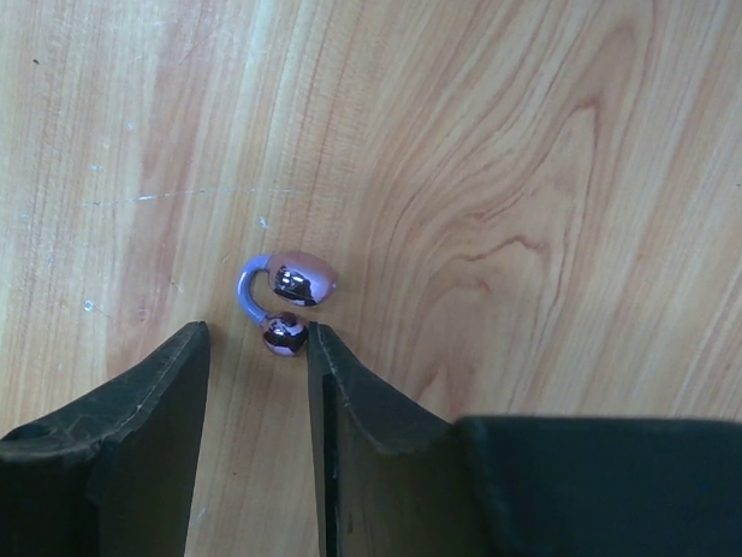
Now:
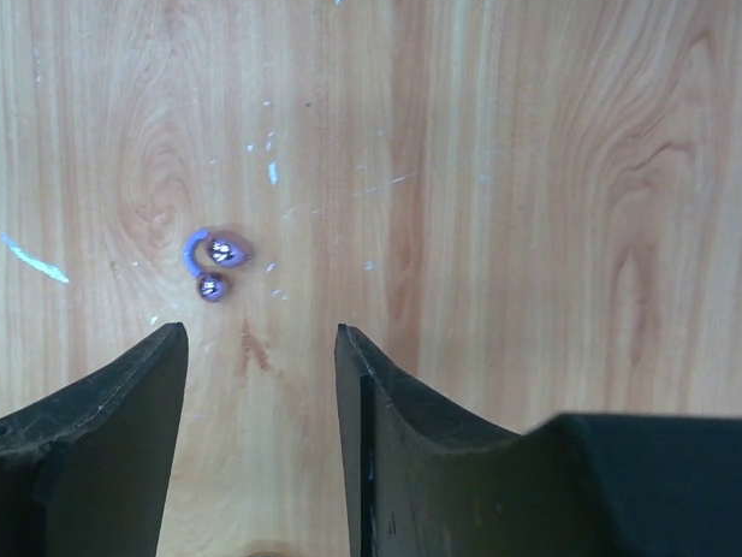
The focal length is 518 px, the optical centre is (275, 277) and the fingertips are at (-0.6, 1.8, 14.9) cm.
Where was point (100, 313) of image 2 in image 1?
out of view
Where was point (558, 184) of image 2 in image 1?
[365, 254]
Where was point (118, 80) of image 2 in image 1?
out of view
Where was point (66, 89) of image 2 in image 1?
out of view
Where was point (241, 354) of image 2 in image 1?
out of view
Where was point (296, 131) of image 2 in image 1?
[14, 94]
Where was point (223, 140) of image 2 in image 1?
out of view
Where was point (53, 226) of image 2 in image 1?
out of view
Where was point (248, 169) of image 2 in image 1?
out of view
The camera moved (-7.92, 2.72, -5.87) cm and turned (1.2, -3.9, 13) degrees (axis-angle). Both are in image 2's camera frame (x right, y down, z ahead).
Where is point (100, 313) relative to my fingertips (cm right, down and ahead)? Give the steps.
Match in image 1: out of view, so can't triangulate
Depth ≈ 22.0 cm
Right of the camera = (x − centre x) × depth / focal length = (100 − 275) × 22.0 / 518 = -7.4 cm
Down from the camera = (y − centre y) × depth / focal length = (313 − 277) × 22.0 / 518 = 1.5 cm
Offset = (right, down, depth) − fingertips = (-7.4, 1.5, 22.0) − (-0.6, 1.8, 14.9) = (-6.8, -0.3, 7.1) cm
Between the fingers? no
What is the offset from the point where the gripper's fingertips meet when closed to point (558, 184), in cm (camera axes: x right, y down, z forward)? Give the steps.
Match in image 1: (365, 254)
Lens distortion: small
Without the rotation = (365, 254) rotated by (-1.2, 3.9, -13) degrees = (395, 241)
Disparity in x = 395 − 558 = -163 px
Pixels from centre = 395 − 275 = 120 px
Depth = (focal length × move right − pixels from centre × move ahead) / disparity = (518 × (-7.92) − 120 × (-5.87)) / (-163) = (-4102.56 − (-704.4)) / (-163) = -3398.16 / (-163) = 20.8 cm
Right of the camera ≈ 11.5 cm
Down from the camera ≈ -3.8 cm
Offset = (right, down, depth) − fingertips = (11.5, -3.8, 20.8) − (-0.6, 1.8, 14.9) = (12.1, -5.6, 5.9) cm
Between the fingers? no
